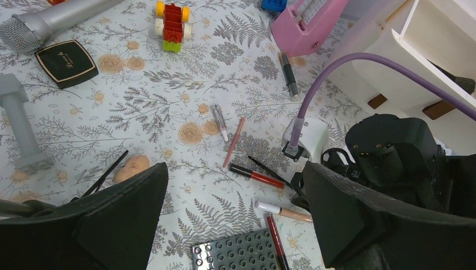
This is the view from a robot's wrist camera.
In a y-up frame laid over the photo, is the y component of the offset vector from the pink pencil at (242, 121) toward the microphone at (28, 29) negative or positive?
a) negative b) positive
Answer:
b
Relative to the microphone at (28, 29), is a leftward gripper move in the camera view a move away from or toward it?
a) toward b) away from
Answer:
a
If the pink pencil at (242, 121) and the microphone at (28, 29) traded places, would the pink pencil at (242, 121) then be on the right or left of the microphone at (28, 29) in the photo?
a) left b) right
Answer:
a
